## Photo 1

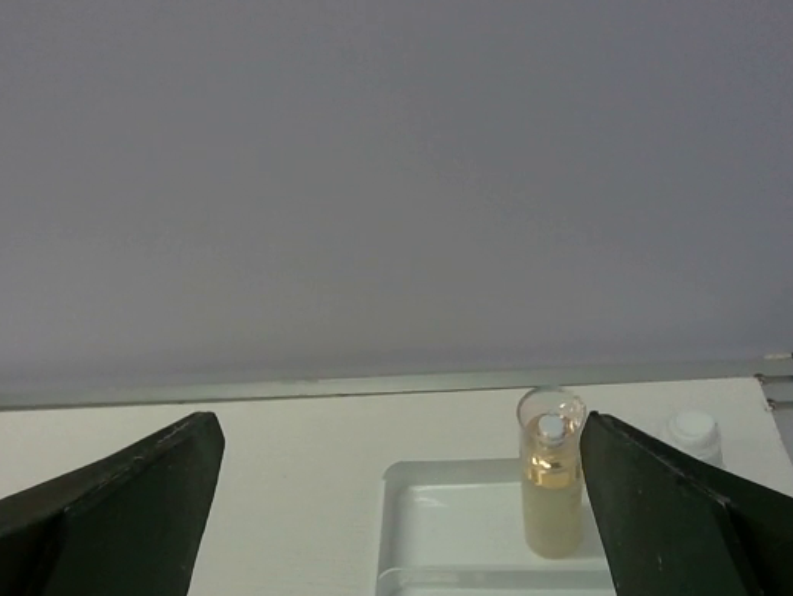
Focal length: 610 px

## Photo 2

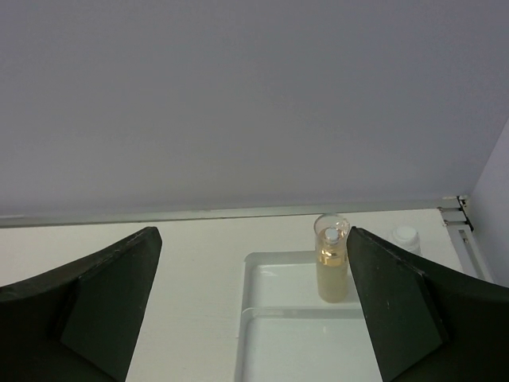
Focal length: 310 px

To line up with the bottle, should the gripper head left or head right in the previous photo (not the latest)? right
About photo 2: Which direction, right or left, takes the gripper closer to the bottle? right
